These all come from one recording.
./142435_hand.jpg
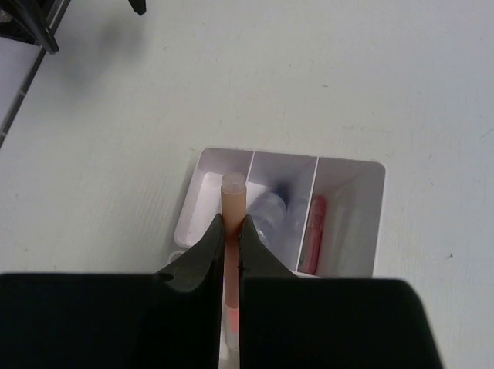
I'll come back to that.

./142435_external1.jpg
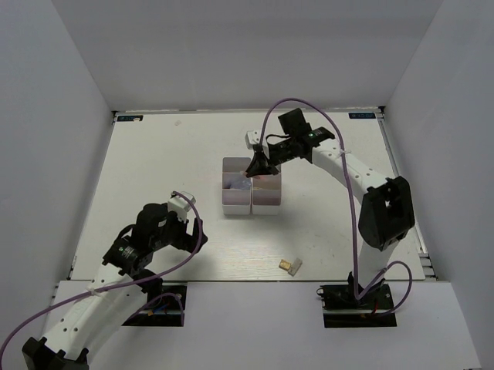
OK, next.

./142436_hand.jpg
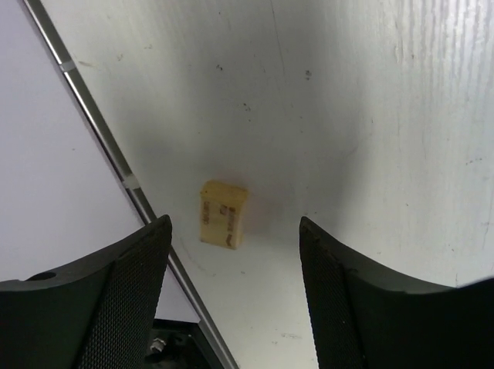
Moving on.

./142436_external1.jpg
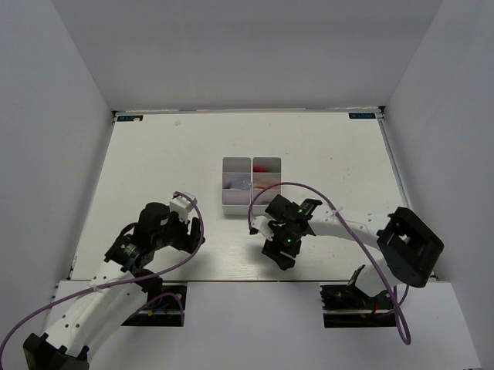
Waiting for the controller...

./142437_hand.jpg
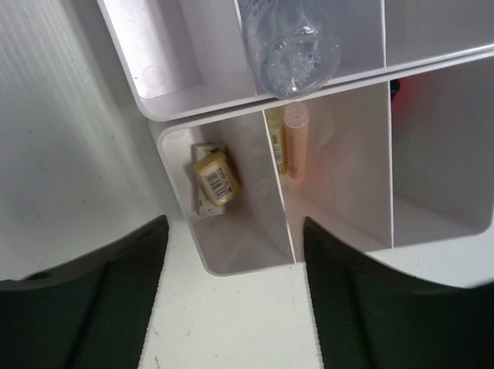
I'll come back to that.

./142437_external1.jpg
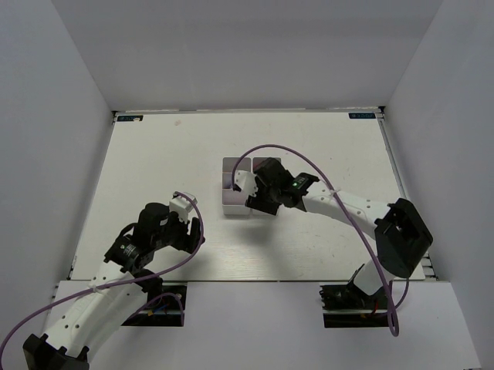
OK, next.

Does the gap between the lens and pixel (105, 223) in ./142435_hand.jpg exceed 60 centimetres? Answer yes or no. No.
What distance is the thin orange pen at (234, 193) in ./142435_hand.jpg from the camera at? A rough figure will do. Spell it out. Fourteen centimetres.
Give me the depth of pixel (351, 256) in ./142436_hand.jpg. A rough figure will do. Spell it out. Ten centimetres.
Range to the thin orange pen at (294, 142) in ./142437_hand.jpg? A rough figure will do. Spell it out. Sixteen centimetres.
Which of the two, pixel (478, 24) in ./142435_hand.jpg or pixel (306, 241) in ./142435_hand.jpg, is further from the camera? Pixel (478, 24) in ./142435_hand.jpg.
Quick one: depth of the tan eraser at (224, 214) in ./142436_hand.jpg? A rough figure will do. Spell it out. Fifteen centimetres.
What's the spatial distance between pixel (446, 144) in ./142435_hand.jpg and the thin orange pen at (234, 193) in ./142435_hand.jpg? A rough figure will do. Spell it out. Thirty-eight centimetres.
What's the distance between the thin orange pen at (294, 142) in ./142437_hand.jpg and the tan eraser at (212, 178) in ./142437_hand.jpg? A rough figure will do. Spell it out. Eight centimetres.
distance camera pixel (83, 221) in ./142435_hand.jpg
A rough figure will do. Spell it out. Thirty-two centimetres.
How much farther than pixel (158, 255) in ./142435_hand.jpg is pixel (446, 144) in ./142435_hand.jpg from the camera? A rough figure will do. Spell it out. Eight centimetres.
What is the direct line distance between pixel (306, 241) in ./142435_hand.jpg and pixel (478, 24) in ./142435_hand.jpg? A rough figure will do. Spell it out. Forty-four centimetres.
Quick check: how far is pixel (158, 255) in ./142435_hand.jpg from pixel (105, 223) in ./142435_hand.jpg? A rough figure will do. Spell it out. Seven centimetres.
